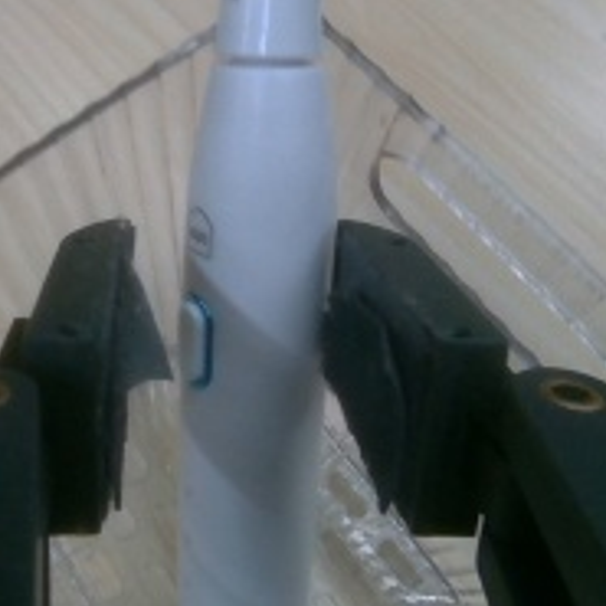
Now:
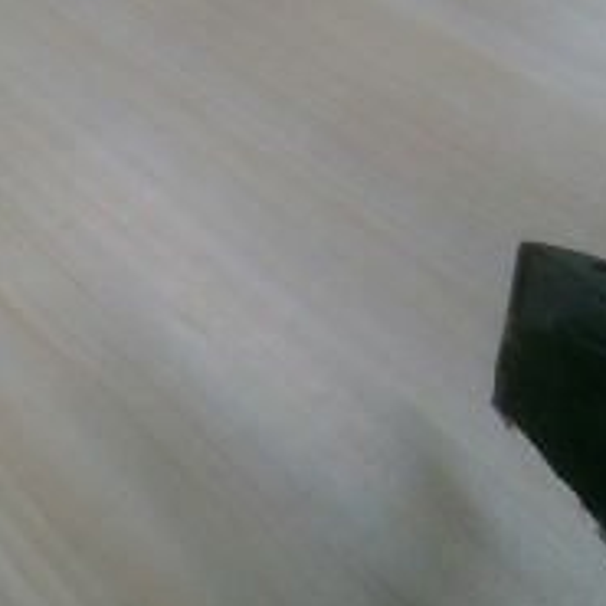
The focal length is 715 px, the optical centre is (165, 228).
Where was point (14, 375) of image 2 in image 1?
out of view
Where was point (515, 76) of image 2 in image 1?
out of view
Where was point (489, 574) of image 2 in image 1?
out of view
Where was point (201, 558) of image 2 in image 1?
out of view
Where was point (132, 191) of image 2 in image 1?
out of view
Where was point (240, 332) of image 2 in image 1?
out of view
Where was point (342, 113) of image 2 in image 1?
out of view
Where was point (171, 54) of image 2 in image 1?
out of view
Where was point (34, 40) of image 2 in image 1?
out of view
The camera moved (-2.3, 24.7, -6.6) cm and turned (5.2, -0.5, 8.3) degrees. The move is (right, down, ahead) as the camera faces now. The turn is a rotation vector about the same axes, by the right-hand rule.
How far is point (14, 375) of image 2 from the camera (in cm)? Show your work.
Match in image 1: out of view, so can't triangulate
Depth by eye ≈ 13.9 cm
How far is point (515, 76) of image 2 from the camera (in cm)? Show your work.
Match in image 1: out of view, so can't triangulate
Depth by eye ≈ 16.4 cm
